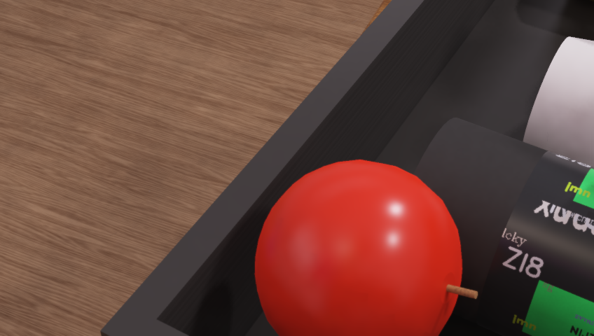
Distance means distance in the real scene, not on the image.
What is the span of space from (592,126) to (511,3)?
0.187 m

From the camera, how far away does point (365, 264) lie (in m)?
0.297

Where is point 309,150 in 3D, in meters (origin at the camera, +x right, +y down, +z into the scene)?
(0.005, -0.007, 0.383)

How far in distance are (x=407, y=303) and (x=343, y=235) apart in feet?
0.098

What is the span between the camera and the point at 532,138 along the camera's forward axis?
1.379 ft

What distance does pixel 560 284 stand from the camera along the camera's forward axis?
34.2 cm

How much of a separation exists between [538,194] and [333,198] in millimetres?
89

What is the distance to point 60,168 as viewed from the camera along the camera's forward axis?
148.9 centimetres

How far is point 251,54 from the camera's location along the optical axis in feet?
5.585

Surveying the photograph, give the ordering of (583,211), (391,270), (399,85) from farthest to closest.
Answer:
(399,85)
(583,211)
(391,270)

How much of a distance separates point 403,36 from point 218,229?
0.148 m

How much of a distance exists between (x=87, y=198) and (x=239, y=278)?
111.7 centimetres

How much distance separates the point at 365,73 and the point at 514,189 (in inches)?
3.56

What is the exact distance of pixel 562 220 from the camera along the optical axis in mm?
346

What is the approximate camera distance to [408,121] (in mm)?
493

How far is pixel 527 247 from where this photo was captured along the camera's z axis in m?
0.346

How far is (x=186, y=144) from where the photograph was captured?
5.024ft

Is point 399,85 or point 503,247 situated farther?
point 399,85

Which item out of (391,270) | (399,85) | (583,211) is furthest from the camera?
(399,85)

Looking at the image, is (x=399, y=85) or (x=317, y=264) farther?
(x=399, y=85)

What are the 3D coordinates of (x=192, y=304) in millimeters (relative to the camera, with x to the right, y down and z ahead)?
(-37, 48, 335)

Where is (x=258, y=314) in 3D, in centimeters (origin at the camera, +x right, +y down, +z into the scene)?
(-1.6, 6.2, 40.0)
